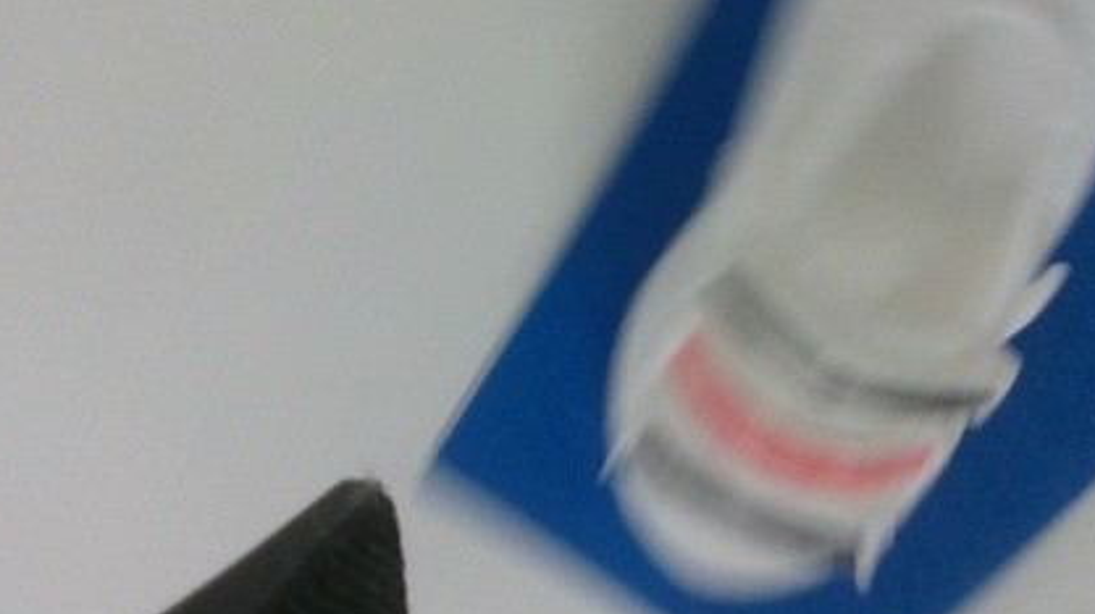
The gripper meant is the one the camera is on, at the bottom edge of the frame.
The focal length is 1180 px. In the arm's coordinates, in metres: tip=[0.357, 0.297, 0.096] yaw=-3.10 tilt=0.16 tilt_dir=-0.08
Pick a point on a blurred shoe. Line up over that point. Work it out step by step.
Blurred shoe: at (904, 205)
Going straight down, the gripper lands at: (807, 298)
Gap right in the image ~ 0.015 m
Gap up in the image ~ 0.017 m
Image right, in the arm's axes = (cos(yaw), sin(yaw)) = (cos(-3.10), sin(-3.10)) = (-0.999, -0.042)
Image up, in the arm's axes = (-sin(yaw), cos(yaw)) = (0.042, -0.999)
Move = gap right * image right + gap up * image up = 0.015 * (-0.999, -0.042) + 0.017 * (0.042, -0.999) = (-0.014, -0.018) m
Target = tip + move = (0.357, 0.297) + (-0.014, -0.018) = (0.343, 0.279) m
Length of the move = sqrt((-0.014)**2 + (-0.018)**2) = 0.023 m
Lined up before moving (within 0.02 m)? 0.023 >= 0.02, so no
